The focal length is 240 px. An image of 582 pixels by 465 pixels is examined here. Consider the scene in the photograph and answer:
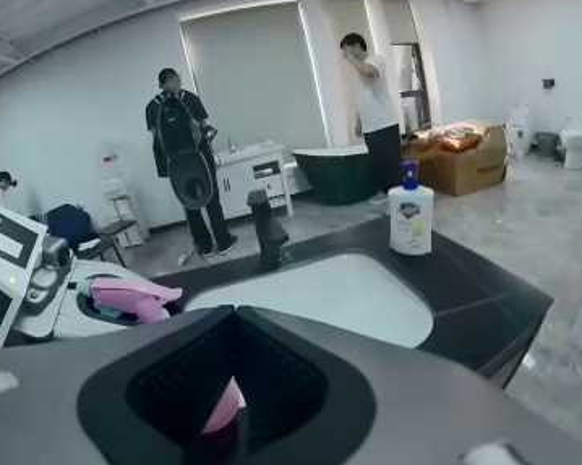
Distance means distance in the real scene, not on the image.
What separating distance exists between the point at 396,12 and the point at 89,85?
4.279 metres

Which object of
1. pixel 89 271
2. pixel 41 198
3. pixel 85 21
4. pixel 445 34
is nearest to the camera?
pixel 89 271

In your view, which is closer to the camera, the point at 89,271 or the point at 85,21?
the point at 89,271

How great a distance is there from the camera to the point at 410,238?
20.32 inches

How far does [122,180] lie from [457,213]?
3437 millimetres

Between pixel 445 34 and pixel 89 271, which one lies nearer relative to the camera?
pixel 89 271

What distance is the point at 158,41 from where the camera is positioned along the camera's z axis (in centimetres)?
196.6

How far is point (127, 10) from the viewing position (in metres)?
1.569

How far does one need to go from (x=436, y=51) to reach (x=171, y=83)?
3.770 m

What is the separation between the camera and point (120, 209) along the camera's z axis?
225.2 centimetres

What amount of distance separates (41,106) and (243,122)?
2.664 metres

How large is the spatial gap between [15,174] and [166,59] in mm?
2651

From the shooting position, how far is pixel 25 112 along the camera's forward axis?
1.722 meters

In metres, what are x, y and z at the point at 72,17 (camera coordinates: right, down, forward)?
(-2.323, -2.315, 1.345)

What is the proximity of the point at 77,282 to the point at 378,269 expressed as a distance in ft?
1.660

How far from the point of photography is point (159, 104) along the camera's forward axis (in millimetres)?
1413

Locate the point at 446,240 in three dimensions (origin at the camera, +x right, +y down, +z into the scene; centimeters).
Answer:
(35.5, 2.7, 53.7)

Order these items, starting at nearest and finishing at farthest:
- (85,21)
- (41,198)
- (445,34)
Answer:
1. (85,21)
2. (41,198)
3. (445,34)

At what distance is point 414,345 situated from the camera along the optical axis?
1.128ft

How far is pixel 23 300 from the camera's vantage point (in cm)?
11.1

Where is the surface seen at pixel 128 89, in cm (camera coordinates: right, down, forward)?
(-181.6, -160.0, 208.6)

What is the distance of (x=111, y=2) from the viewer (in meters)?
1.454
